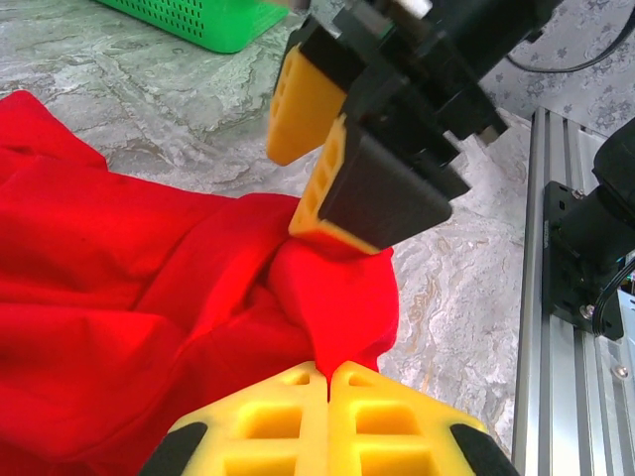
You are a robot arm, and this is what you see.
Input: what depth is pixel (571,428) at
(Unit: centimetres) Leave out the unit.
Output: 26.9
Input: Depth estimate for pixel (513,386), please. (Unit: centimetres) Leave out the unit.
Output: 28.0
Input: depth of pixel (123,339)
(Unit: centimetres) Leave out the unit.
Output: 16.7
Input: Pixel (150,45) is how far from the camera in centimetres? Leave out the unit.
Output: 44.3
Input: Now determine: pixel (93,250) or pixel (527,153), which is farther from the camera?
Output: pixel (527,153)
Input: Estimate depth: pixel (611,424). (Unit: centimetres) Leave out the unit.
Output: 28.0
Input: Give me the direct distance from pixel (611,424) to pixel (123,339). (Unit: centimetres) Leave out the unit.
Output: 33.0
